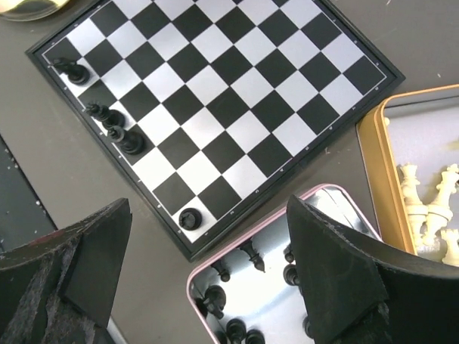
In an unaltered print of this photo, which half, left or right, should you tell a friend to check for the black chessman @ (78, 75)?
Answer:
left
Which edge of the photo, right or left, is the black chessman nearer to?
Answer:
left
